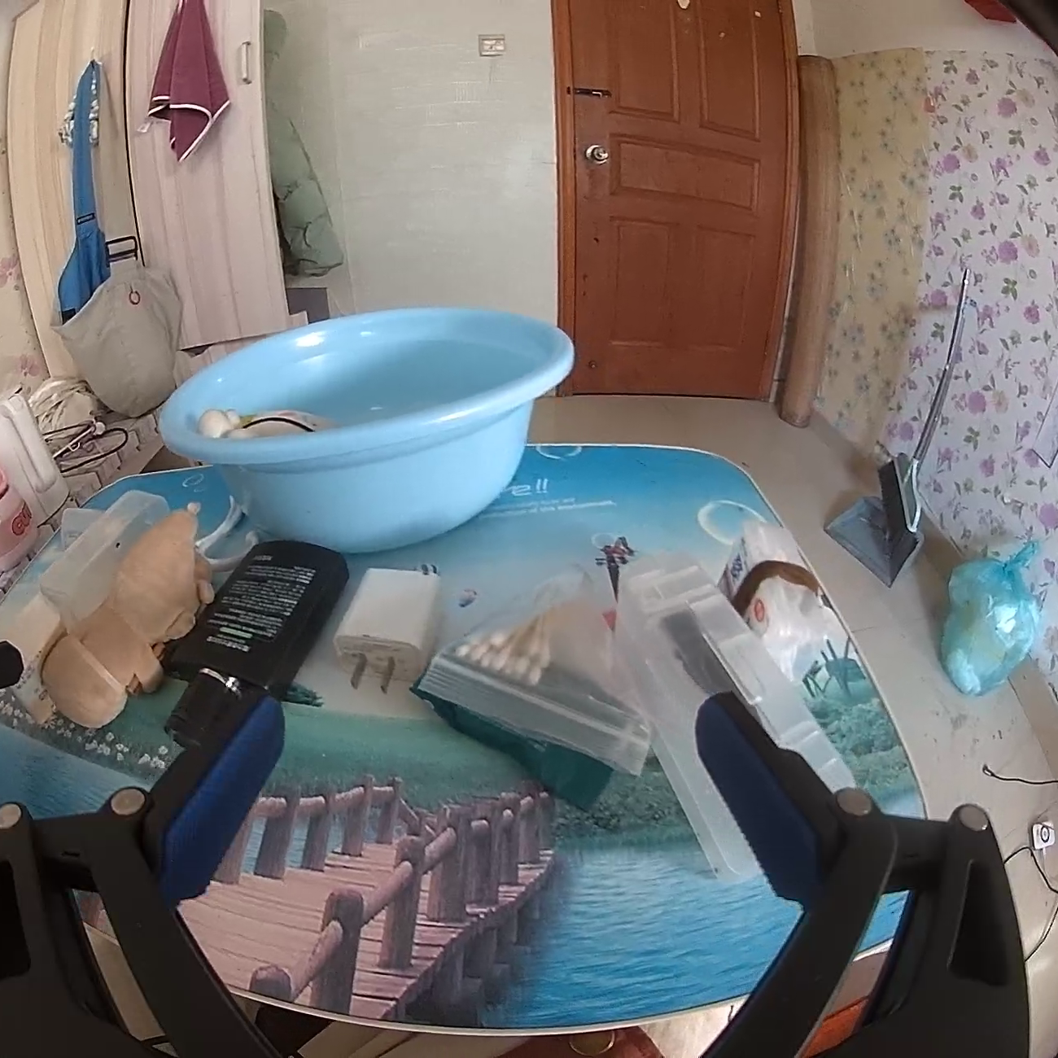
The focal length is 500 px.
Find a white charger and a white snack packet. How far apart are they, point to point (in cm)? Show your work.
White charger: pixel (391, 619), depth ≈ 20.1 cm
White snack packet: pixel (774, 587), depth ≈ 16.4 cm
Offset across the image ≈ 14.6 cm
Depth offset = 20.1 - 16.4 = 3.7 cm
Distance = sqrt(offset across the image^2 + depth offset^2) = sqrt(14.6^2 + 3.7^2) = 15.1 cm
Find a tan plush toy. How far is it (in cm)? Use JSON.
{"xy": [123, 603], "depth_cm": 18.3}
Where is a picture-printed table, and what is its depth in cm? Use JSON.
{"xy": [497, 855], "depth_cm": 14.6}
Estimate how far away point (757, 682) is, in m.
0.127
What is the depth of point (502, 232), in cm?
135.4
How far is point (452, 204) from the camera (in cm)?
128.6
